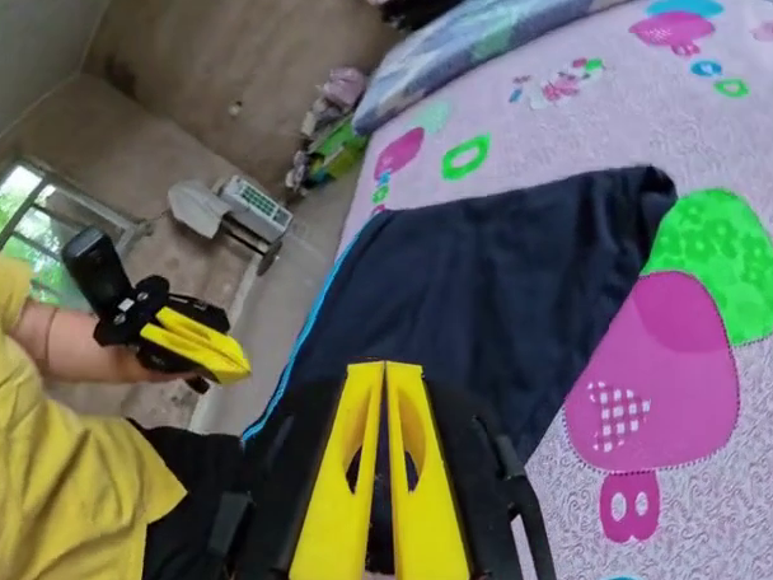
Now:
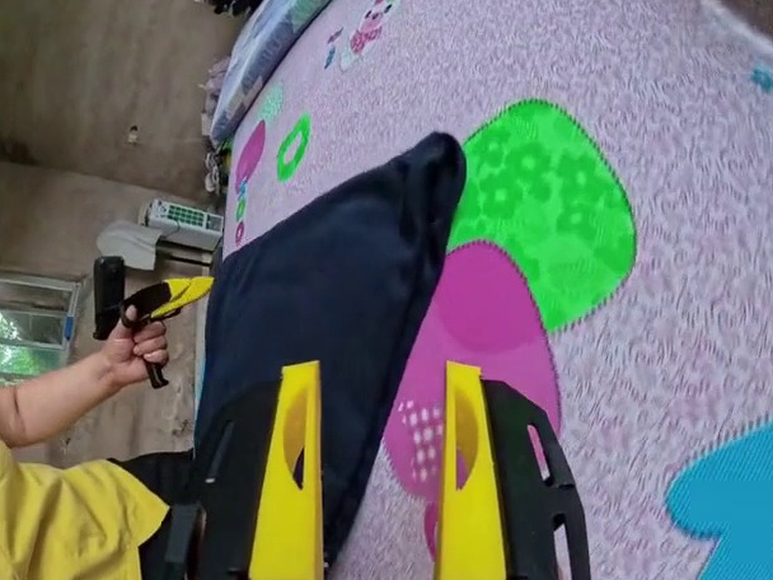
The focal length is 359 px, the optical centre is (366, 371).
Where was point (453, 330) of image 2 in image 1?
[653, 331]
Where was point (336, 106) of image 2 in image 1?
[525, 135]
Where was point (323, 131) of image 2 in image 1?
[508, 151]
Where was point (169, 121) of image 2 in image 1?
[274, 108]
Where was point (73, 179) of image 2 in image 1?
[165, 127]
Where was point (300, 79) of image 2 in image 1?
[475, 103]
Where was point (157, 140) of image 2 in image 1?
[255, 121]
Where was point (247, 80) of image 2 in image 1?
[410, 87]
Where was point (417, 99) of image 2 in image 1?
[622, 156]
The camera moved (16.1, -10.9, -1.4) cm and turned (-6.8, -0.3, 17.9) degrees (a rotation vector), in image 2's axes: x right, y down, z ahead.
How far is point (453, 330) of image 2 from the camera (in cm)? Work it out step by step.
In image 1: (653, 331)
Lens distortion: too large to triangulate
Depth ≈ 25.2 cm
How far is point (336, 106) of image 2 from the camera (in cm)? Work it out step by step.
In image 1: (525, 135)
Lens distortion: too large to triangulate
Depth ≈ 42.5 cm
